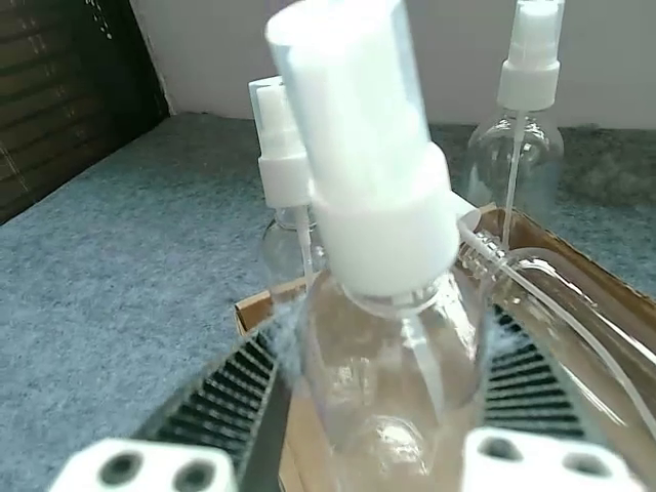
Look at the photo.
(1) Report the point-to-point distance between the spot at (236, 363) and the spot at (401, 280). [cm]
Solution: roughly 4 cm
(2) Based on this photo, what's the distance between the spot at (22, 134) and the spot at (35, 251) in cm?
Solution: roughly 15 cm
(3) Identify the one closer to the camera: the spot at (401, 280) or the spot at (578, 223).
Solution: the spot at (401, 280)
(4) The spot at (150, 82) — depth in cm?
Solution: roughly 54 cm
(5) What's the distance from my viewpoint to the spot at (35, 251) in cm?
Solution: roughly 37 cm
